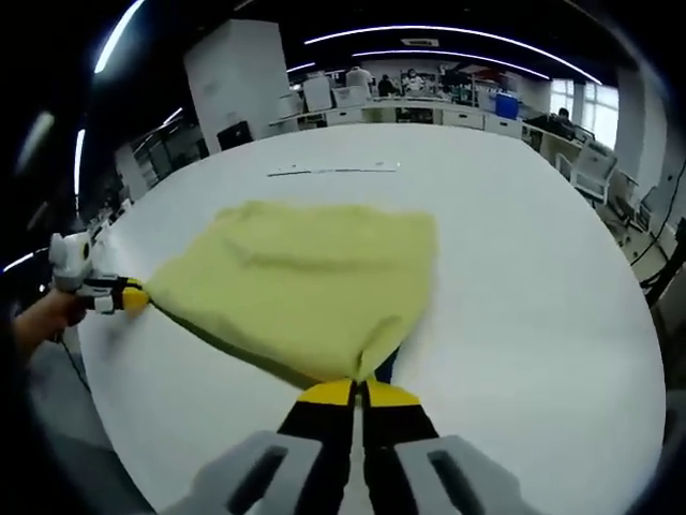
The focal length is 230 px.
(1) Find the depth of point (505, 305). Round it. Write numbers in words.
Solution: Sixteen centimetres.
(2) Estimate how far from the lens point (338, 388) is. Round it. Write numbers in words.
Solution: Ten centimetres.
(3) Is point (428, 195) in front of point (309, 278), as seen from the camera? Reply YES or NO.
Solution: NO.
